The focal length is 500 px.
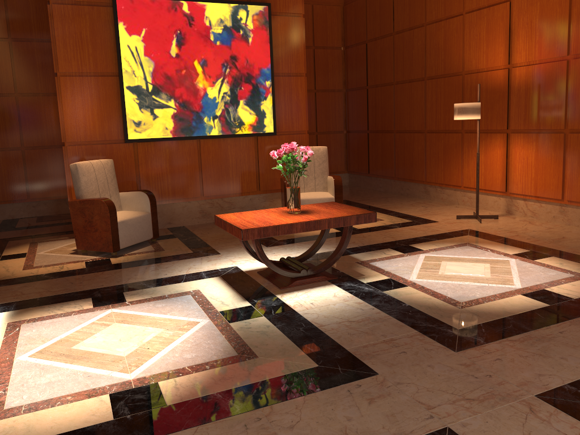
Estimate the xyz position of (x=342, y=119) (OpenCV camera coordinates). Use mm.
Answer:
(1029, -1525, 9861)

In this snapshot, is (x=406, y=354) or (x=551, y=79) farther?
(x=551, y=79)

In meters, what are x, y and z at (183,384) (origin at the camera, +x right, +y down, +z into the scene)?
(-0.54, 0.95, 2.53)

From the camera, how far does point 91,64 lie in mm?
5905

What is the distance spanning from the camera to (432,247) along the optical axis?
16.4 feet

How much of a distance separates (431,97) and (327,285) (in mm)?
4620

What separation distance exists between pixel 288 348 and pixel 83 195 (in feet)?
11.2

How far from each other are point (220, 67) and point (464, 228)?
11.9 ft

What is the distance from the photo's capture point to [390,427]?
211 cm

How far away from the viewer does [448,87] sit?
7235 mm

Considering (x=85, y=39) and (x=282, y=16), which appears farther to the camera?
(x=282, y=16)

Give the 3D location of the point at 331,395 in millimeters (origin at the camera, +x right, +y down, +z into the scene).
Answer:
(197, 938, 2376)

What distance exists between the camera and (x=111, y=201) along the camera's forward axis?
5152 mm

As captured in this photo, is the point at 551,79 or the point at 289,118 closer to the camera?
the point at 551,79

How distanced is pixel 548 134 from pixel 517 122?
469 millimetres

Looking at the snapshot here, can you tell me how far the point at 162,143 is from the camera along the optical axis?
6.35 meters

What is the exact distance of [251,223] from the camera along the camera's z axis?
3855 millimetres

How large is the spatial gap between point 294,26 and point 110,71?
2.52 m

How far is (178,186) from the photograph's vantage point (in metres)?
6.49

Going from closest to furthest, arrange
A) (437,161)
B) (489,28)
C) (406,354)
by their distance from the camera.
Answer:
(406,354) < (489,28) < (437,161)

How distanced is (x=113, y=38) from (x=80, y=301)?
346cm

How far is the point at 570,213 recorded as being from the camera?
573 centimetres

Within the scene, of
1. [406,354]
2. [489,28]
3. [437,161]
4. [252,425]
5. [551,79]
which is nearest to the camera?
[252,425]
